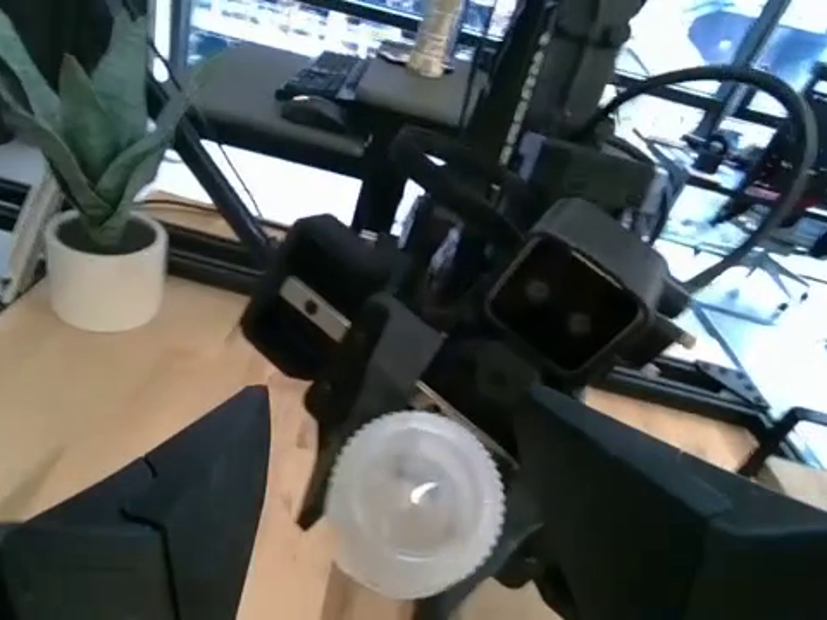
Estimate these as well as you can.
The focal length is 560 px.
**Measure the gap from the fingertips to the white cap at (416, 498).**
18 millimeters

